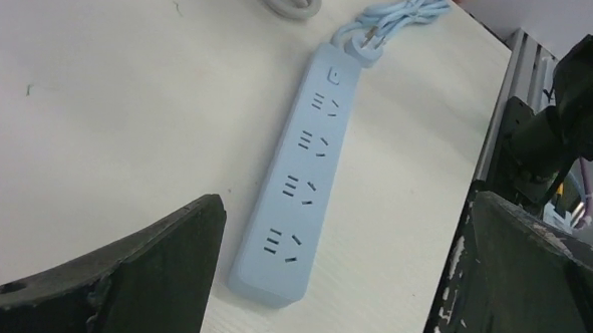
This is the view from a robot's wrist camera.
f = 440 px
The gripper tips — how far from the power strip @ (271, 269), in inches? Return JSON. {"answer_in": 4.9}
